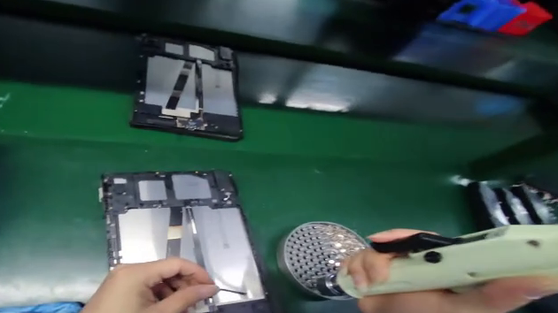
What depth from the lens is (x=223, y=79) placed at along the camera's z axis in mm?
487

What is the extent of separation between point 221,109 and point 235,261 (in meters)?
0.287

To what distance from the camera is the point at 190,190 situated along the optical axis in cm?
30.3

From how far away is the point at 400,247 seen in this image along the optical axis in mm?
213

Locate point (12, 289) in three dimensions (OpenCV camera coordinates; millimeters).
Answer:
(-225, 144, 163)

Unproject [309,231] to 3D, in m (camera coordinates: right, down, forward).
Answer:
(0.038, 0.120, 0.341)

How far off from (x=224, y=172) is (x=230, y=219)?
3.13 inches

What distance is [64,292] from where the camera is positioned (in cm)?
18.2

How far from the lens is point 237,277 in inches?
9.78

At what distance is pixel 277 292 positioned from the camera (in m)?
0.262

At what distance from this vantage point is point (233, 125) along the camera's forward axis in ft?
1.381

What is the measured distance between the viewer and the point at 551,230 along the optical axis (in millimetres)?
169

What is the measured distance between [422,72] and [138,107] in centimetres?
84.8

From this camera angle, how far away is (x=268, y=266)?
282 millimetres

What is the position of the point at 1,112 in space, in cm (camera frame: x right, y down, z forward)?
(-32.6, -8.0, 29.2)
